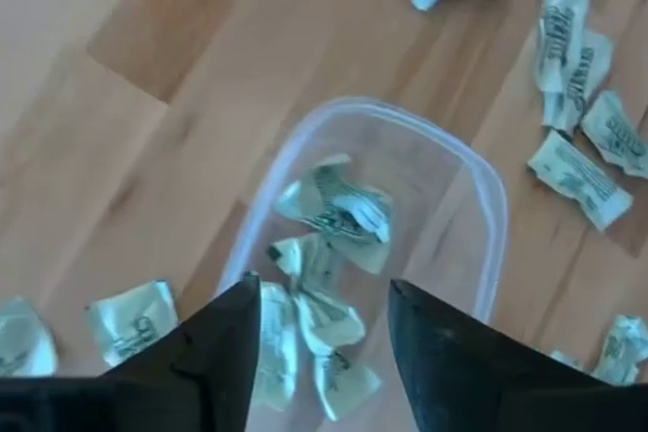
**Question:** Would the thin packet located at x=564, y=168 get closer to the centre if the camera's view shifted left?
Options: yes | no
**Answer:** no

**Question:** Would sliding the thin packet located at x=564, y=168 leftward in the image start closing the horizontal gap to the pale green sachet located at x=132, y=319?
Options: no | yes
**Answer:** yes

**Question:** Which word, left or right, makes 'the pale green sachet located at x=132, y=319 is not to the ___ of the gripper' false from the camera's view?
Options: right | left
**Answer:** left

